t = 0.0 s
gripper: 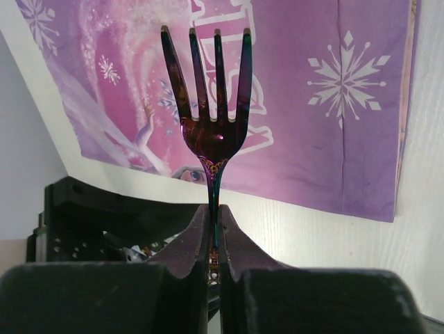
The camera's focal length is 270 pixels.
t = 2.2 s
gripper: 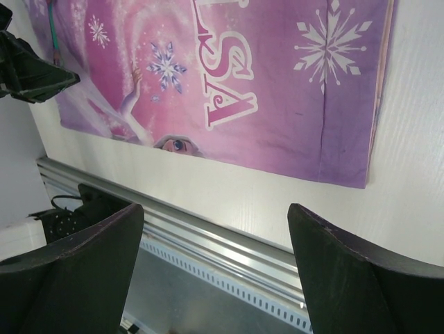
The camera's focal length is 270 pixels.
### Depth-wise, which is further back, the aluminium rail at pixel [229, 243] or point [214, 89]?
The aluminium rail at pixel [229, 243]

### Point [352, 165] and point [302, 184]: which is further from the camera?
Point [302, 184]

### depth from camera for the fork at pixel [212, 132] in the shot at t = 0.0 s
113 millimeters

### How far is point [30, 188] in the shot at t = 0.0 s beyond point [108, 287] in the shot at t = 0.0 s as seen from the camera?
692 millimeters

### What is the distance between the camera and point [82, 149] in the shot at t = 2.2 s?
582 millimeters

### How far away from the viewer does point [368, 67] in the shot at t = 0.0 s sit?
221 millimeters

